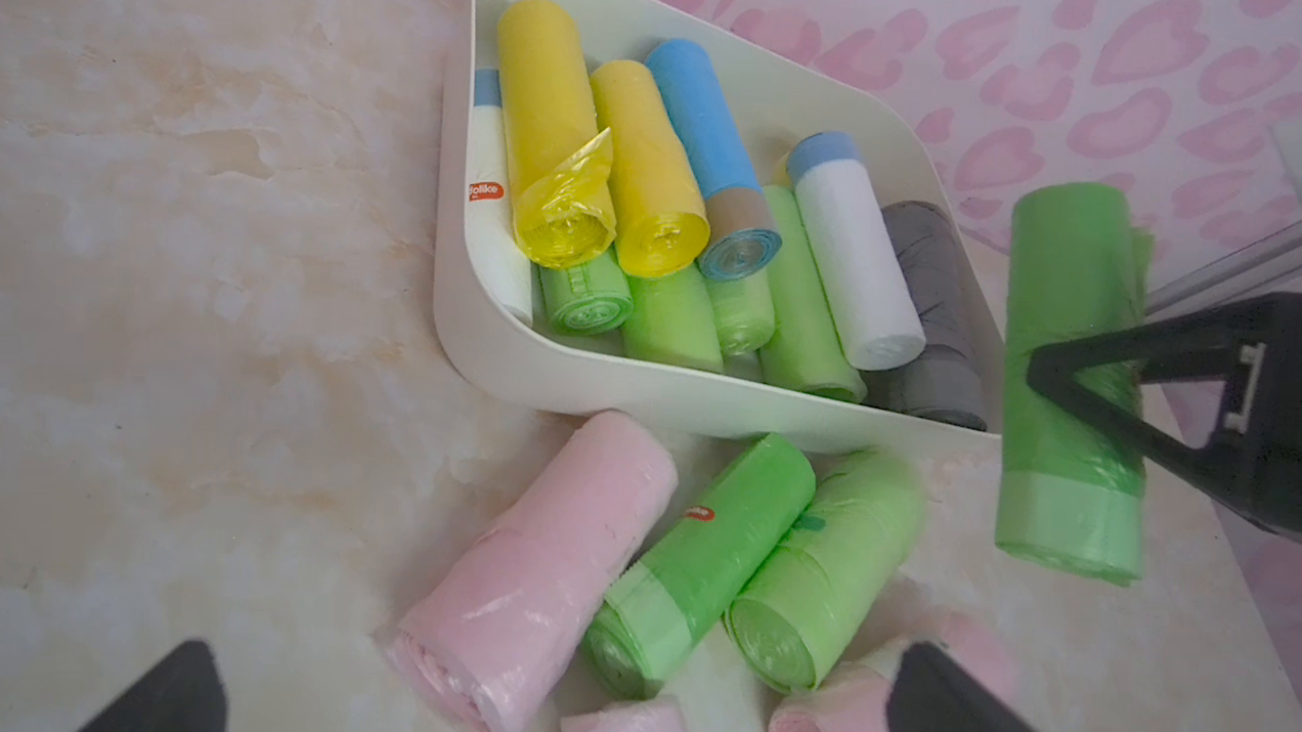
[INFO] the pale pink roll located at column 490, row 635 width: 0.051 m.
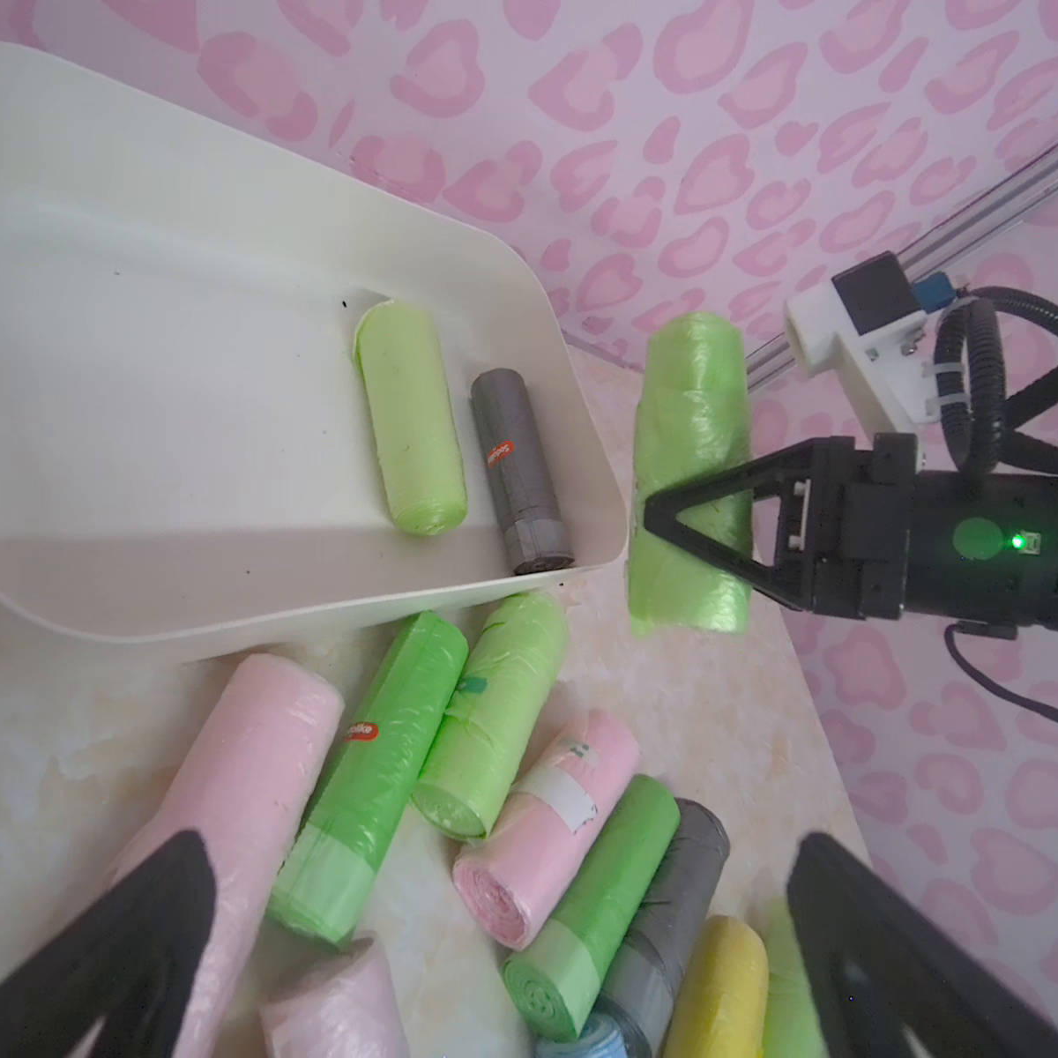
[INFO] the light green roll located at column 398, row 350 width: 0.050 m.
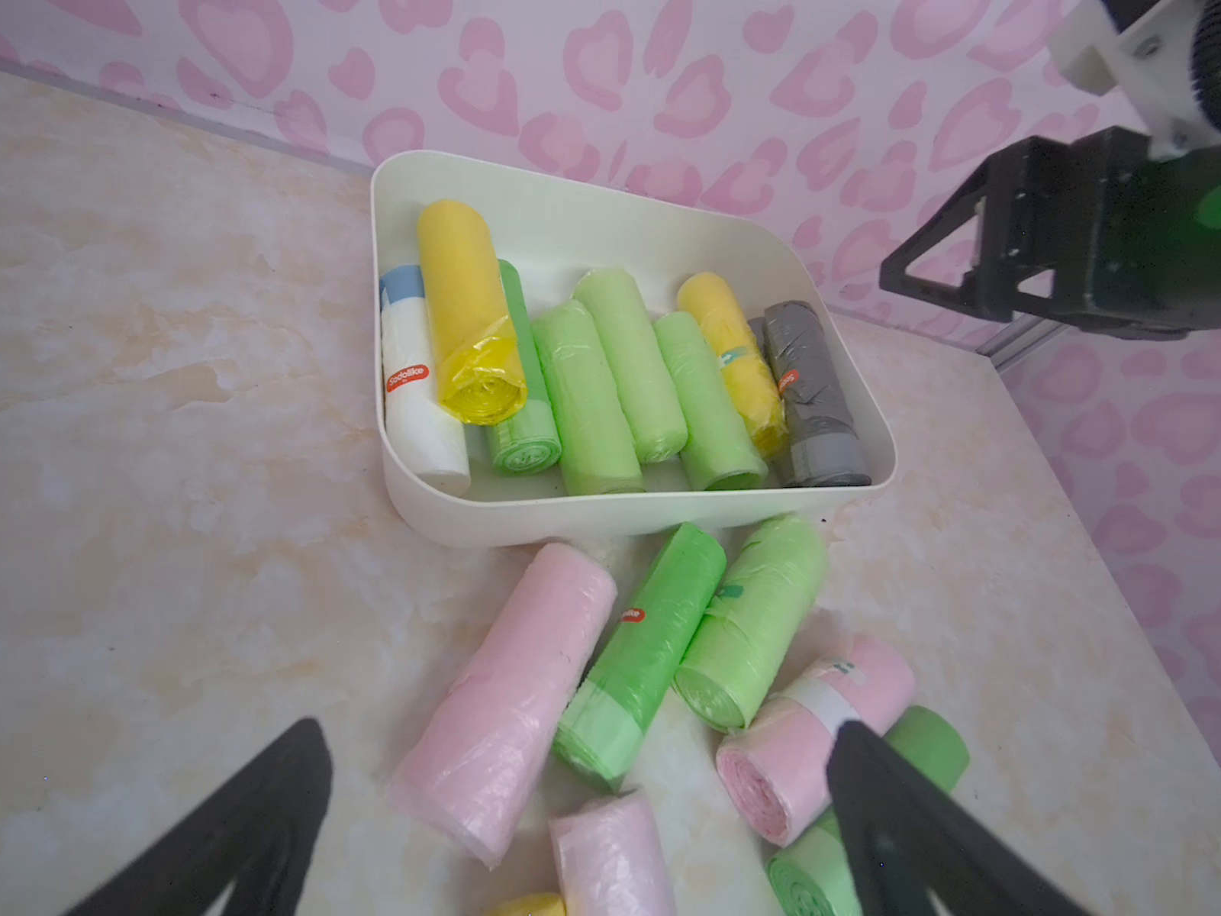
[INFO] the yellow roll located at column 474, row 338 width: 0.044 m.
